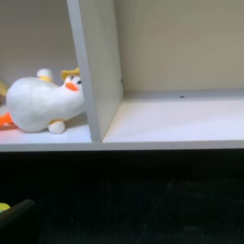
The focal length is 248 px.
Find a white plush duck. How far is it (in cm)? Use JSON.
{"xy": [41, 102], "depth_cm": 32.3}
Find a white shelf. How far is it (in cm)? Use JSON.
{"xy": [234, 116], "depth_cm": 37.5}
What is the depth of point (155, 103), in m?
0.433
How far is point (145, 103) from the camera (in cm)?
43.4
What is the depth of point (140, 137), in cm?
33.1
